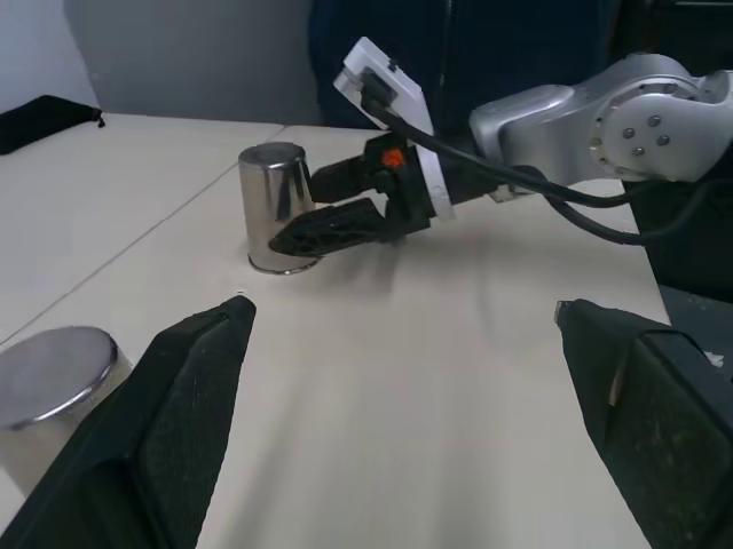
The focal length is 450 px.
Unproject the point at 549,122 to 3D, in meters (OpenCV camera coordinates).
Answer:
(0.099, -0.084, 0.244)

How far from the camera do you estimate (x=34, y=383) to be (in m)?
0.145

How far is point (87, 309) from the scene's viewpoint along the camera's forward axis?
0.995 ft

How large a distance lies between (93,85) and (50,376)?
83.6cm

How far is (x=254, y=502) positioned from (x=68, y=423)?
8.3cm

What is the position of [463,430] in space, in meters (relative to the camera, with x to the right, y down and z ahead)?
(0.047, 0.075, 0.219)

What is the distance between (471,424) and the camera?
0.729 feet

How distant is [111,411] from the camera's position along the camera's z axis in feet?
0.198

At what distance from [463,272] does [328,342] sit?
11.4 cm

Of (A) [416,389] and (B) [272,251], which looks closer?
(A) [416,389]

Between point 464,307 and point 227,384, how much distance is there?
228mm

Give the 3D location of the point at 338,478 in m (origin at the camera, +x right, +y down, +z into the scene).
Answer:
(-0.012, 0.090, 0.200)

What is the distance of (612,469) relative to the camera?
78mm

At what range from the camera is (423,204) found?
0.265 metres

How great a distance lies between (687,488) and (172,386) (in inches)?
2.89

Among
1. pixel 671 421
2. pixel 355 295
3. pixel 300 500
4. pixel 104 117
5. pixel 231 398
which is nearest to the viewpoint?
pixel 671 421

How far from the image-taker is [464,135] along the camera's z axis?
10.50 inches

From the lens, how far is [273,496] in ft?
0.630

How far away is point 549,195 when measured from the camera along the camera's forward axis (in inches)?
9.20

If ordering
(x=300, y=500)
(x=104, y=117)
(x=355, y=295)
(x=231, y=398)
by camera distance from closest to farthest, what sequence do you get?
(x=231, y=398) < (x=300, y=500) < (x=355, y=295) < (x=104, y=117)

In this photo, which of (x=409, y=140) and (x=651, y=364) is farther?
(x=409, y=140)

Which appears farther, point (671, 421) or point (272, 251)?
point (272, 251)

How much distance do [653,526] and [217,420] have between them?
0.072 metres
